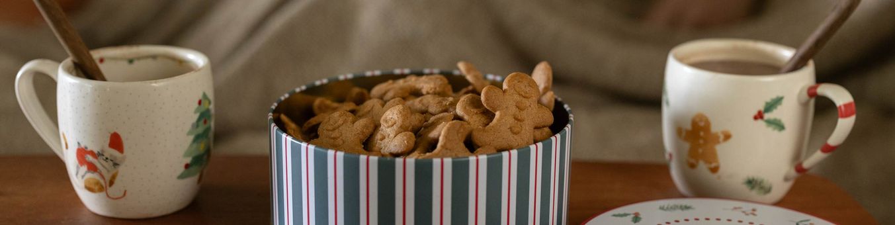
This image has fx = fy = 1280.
viewer distance to the candy cane striped handle near (x=841, y=124) - 775 millimeters.
the gingerbread cookie near (x=412, y=87) depth value - 755 millimeters.
the pile of cookies z-depth - 714 millimeters.
the point at (x=124, y=187) observed depth - 763 millimeters.
range to the mug handle near (x=35, y=103) - 777 millimeters.
